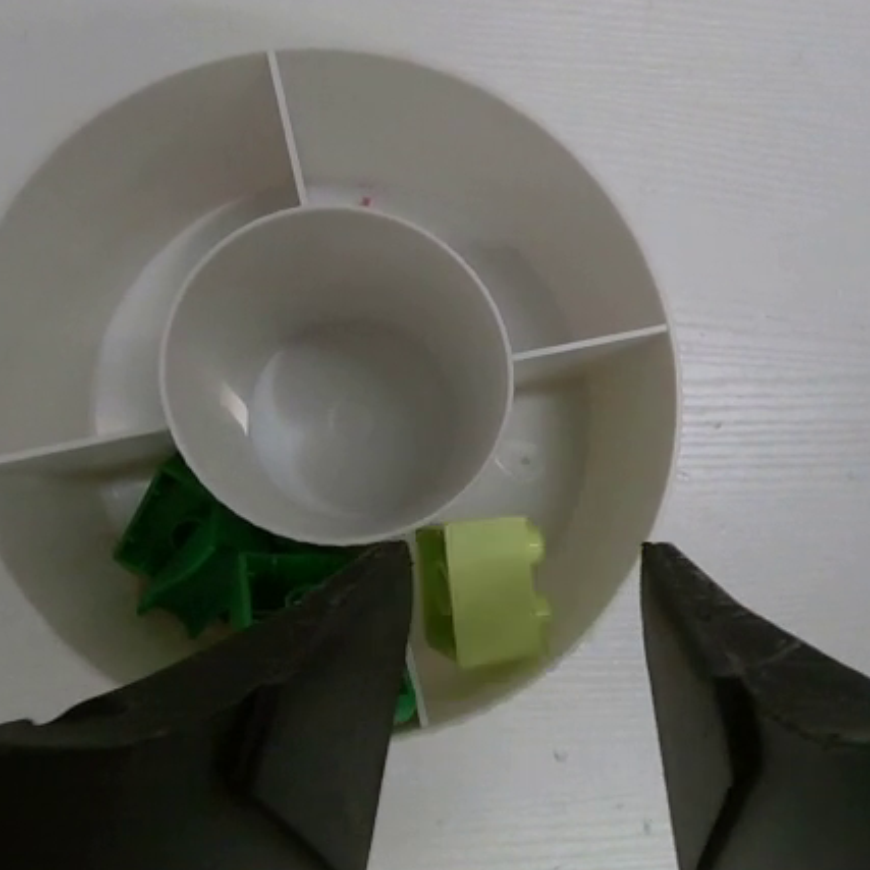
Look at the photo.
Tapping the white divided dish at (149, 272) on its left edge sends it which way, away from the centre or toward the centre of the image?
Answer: Toward the centre.
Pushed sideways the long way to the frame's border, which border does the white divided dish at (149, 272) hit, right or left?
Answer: Right.
